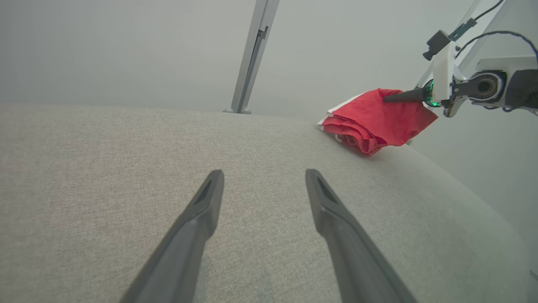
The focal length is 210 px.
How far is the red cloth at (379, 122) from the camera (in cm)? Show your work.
Real span: about 11.9 cm
Edge pixels: (363, 94), (393, 145)
Span in pixels = sqrt((393 - 363)^2 + (145 - 94)^2) = 59 px
Depth = focal length * real span / span in pixels = 210 * 11.9 / 59 = 42.4 cm
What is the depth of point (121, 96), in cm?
52.2
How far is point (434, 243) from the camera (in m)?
0.258
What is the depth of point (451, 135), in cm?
97.9
